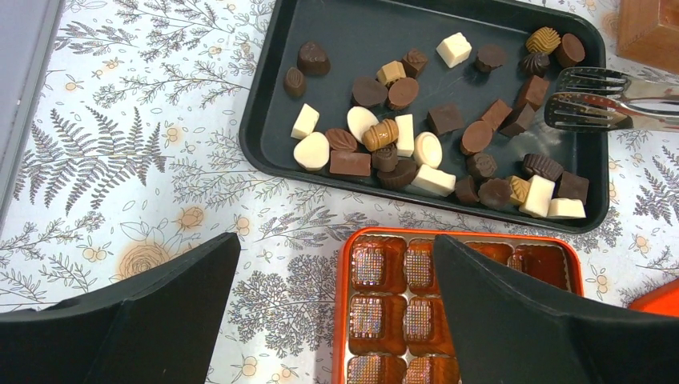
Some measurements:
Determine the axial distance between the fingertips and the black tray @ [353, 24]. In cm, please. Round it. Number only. 29
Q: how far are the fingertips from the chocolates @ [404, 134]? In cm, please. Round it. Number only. 19
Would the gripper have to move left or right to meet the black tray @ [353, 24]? right
